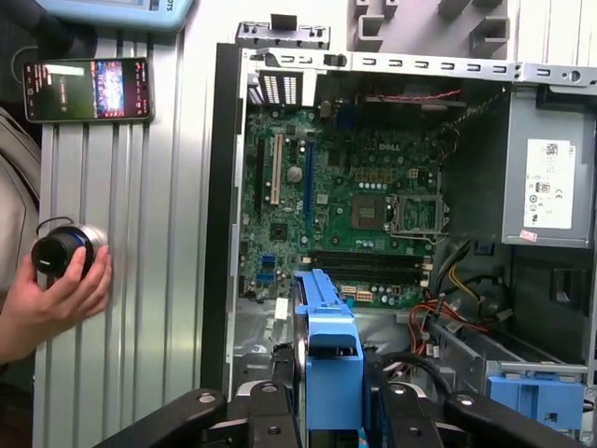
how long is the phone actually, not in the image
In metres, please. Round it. Somewhere around 0.17 meters.
